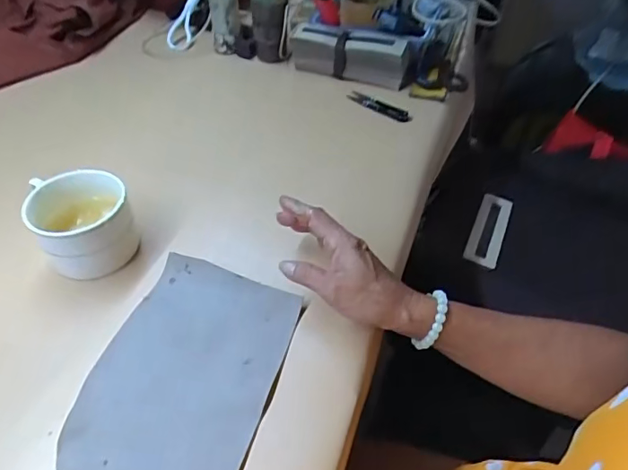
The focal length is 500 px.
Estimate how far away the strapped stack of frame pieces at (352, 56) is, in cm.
68.1
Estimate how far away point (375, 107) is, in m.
0.647
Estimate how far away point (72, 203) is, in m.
0.431
